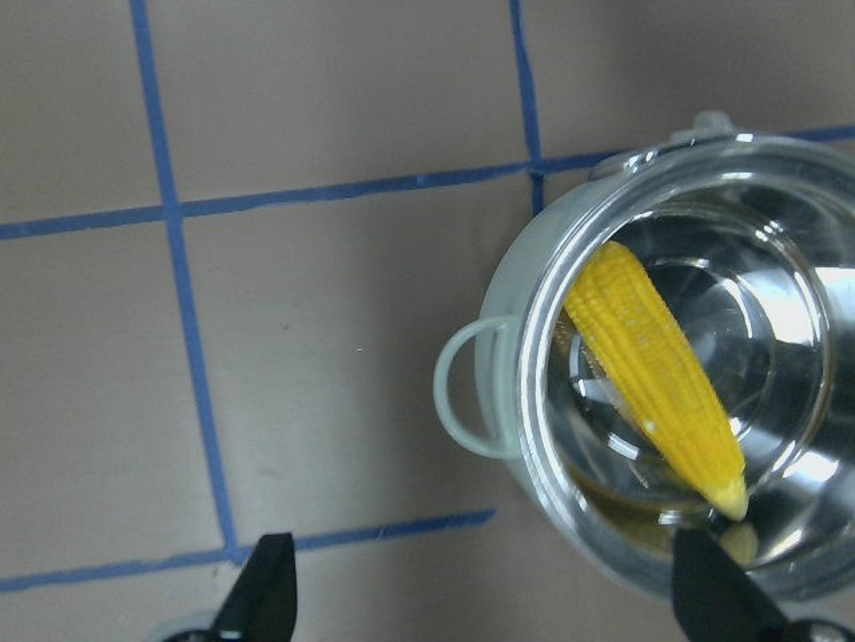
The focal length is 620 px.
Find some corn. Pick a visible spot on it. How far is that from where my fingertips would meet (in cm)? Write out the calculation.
Where the fingertips would meet: at (479, 545), depth ≈ 16.0 cm
Corn: at (619, 313), depth ≈ 33.2 cm
Forward = object depth - fingertip depth = 33.2 - 16.0 = 17.2 cm
Right of the fingertips ≈ 8.8 cm
Down from the fingertips ≈ -6.3 cm
Straight-line distance = sqrt(forward^2 + right^2 + down^2) = sqrt(17.2^2 + 8.8^2 + (-6.3)^2) = 20.3 cm
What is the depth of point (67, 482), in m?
0.422
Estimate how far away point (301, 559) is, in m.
0.433
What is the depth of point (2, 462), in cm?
41.8
